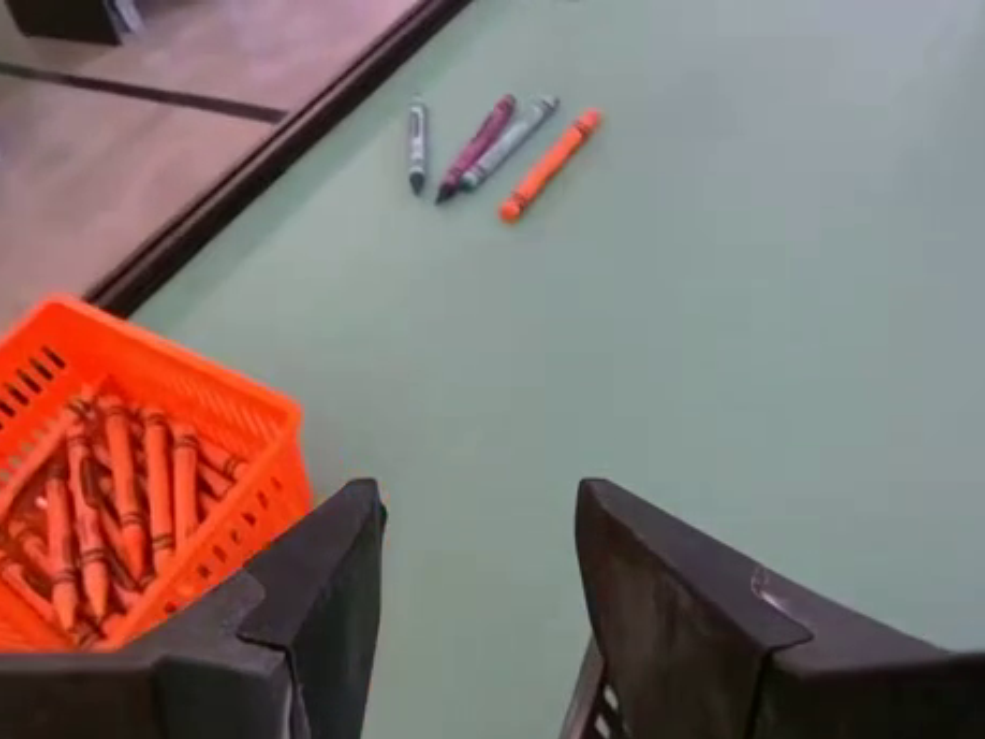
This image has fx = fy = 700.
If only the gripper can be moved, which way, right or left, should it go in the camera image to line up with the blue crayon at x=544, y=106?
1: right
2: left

1: right

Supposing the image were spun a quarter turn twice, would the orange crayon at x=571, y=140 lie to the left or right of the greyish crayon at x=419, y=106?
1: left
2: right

1: left

